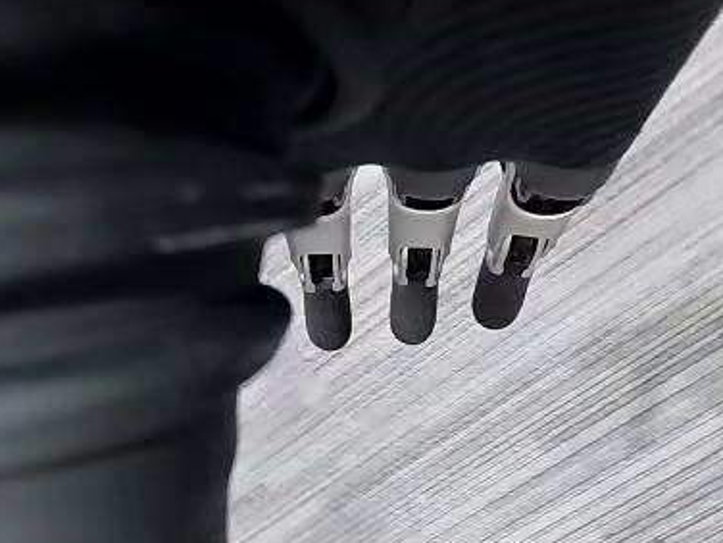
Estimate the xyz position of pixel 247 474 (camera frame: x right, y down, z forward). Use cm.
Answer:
(-14.1, 24.7, 68.0)

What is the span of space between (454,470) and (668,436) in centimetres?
20.3

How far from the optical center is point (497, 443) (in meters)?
0.562

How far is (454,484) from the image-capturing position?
0.567 m

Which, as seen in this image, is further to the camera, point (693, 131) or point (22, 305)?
point (693, 131)

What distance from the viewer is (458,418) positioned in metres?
0.585

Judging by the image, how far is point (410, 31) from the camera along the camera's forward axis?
0.205 ft

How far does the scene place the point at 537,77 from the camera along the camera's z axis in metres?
0.071

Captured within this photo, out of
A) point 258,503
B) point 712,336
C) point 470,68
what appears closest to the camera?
point 470,68

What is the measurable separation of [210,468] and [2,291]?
0.029 meters

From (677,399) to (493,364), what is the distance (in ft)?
0.562

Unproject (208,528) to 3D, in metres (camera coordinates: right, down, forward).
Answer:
(-0.018, 0.030, 0.065)

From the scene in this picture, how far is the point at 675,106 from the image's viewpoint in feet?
1.909

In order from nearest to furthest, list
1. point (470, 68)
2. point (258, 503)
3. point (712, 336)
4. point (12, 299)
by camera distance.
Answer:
point (12, 299) → point (470, 68) → point (712, 336) → point (258, 503)

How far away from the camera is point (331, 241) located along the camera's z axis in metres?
0.146

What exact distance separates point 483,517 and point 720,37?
51.1cm

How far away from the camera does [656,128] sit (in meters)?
0.584

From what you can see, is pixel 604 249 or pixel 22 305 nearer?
pixel 22 305

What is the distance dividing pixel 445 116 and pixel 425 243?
0.257ft

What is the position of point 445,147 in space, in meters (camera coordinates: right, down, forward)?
(0.011, -0.016, 0.082)

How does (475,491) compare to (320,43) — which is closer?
(320,43)

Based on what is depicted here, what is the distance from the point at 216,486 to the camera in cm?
6.5

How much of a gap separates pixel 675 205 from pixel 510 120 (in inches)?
21.93
